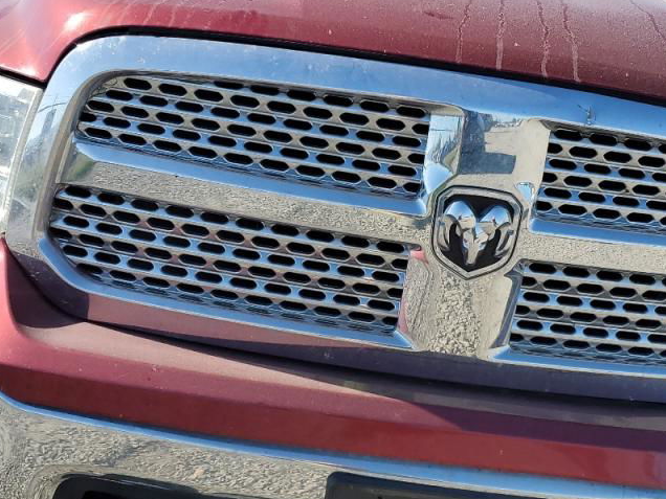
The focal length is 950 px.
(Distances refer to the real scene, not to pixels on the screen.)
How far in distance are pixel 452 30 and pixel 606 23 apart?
0.32 metres

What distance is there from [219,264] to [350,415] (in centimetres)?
31

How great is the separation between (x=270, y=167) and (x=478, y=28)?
1.24ft

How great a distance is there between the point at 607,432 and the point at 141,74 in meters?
0.87

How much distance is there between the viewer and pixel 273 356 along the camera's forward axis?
1458mm

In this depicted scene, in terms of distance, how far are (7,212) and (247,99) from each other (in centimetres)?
41

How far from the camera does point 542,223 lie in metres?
1.42

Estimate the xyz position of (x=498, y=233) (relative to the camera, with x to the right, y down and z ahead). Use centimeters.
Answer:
(25, -2, 140)

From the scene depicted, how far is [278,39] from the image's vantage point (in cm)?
139

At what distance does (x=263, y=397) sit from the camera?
1372 mm

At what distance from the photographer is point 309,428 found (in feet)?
4.47

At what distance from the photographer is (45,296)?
1491 mm

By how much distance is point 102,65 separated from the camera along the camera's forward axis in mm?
1425

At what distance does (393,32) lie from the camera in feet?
4.58

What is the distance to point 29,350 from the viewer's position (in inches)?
55.3

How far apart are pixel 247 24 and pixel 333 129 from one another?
0.64 ft

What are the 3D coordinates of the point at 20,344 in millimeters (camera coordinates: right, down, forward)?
(-447, 137, 1411)

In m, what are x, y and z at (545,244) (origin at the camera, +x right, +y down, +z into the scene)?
(0.32, -0.01, 1.42)
